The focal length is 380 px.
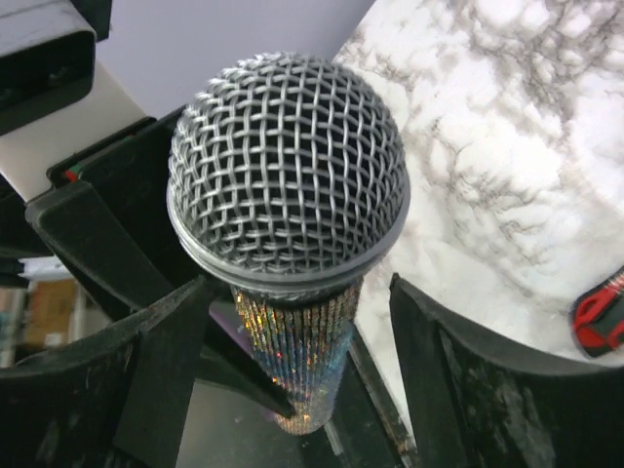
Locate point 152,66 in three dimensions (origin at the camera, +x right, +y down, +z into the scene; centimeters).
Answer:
(-23.8, -24.8, 55.7)

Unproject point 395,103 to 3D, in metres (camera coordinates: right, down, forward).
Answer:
(0.102, -0.168, 0.484)

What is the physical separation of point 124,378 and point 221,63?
59.6 cm

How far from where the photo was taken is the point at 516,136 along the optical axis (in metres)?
0.362

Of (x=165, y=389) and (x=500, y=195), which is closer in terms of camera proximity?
(x=165, y=389)

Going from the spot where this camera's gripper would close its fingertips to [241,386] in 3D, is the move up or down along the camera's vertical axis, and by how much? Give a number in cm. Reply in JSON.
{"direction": "down", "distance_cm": 4.5}

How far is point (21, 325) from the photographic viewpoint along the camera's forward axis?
237.7 cm

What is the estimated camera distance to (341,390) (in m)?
0.447

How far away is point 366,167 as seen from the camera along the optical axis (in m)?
0.086

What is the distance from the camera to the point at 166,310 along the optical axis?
109 mm

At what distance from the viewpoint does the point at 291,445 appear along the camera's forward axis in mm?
480

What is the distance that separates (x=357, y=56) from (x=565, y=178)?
0.356 m

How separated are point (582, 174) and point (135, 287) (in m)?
0.343

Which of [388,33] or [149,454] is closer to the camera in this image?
[149,454]

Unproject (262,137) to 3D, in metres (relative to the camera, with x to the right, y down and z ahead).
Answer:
(-0.011, -0.020, 0.079)

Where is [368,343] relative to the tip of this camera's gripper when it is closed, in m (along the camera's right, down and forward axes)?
(0.067, 0.102, 0.284)

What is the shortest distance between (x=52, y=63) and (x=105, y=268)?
0.069 m

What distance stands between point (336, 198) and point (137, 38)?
22.53 inches

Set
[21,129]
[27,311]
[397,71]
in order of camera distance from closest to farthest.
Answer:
[21,129], [397,71], [27,311]

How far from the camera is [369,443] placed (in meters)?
0.404

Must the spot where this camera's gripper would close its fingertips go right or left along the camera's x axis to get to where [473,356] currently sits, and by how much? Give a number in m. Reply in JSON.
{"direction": "right", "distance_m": 0.037}

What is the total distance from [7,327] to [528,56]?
299.4cm

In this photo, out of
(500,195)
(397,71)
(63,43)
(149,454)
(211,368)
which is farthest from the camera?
(397,71)

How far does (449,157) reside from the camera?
409 millimetres

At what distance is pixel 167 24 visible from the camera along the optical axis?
525mm

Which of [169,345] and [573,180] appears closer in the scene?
[169,345]

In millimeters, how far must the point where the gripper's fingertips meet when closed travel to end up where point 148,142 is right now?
84
